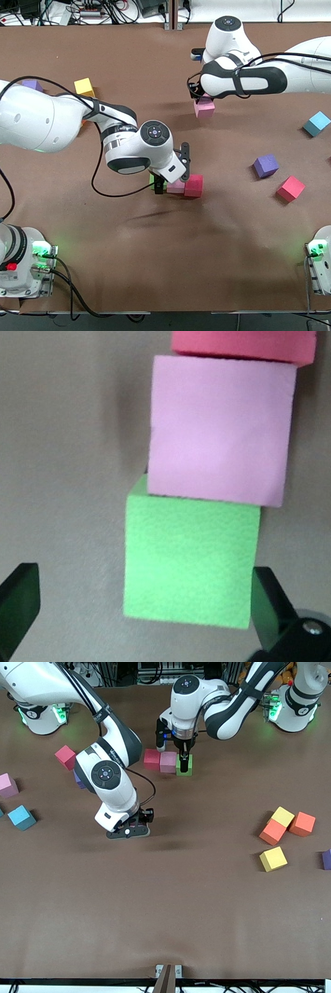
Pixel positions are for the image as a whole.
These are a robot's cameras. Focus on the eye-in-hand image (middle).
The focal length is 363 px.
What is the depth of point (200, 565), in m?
0.17
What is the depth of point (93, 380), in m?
0.21
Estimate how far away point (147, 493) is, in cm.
16.6
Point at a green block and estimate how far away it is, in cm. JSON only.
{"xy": [190, 561], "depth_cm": 16.5}
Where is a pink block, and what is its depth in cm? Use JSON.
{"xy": [218, 428], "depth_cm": 15.7}
